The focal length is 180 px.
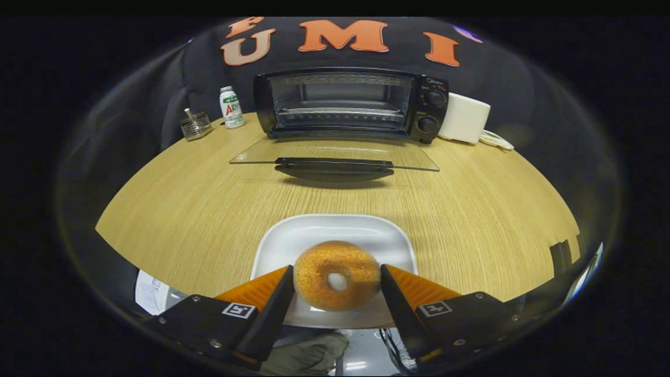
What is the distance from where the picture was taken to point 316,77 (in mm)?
291

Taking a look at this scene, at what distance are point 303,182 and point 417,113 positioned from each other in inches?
10.74

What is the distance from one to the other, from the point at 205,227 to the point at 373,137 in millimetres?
359

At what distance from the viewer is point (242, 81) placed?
64.7cm

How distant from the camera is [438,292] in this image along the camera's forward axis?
79 mm

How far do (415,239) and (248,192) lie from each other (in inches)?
8.99

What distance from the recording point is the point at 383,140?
1.187ft

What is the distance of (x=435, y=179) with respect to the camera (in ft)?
0.837

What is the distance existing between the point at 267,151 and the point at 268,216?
6.84 inches

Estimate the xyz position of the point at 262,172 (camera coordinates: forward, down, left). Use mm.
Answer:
(259, -26, 117)

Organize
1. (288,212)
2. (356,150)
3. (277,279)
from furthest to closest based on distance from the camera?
(356,150), (288,212), (277,279)

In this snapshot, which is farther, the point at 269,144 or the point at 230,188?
the point at 269,144

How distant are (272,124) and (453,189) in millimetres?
404

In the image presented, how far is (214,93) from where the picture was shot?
2.196 ft

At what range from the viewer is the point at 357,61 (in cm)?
55.6

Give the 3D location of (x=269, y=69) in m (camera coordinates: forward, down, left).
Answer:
(0.607, -0.608, 0.299)

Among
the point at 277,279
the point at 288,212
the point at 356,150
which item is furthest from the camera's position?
the point at 356,150

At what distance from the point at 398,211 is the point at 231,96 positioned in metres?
0.582

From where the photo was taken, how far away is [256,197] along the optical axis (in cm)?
21.4

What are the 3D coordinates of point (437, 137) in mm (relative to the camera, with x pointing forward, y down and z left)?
(401, -156, -314)

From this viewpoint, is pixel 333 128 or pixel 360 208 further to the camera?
pixel 333 128

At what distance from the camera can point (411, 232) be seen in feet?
0.569

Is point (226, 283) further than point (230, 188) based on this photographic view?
No
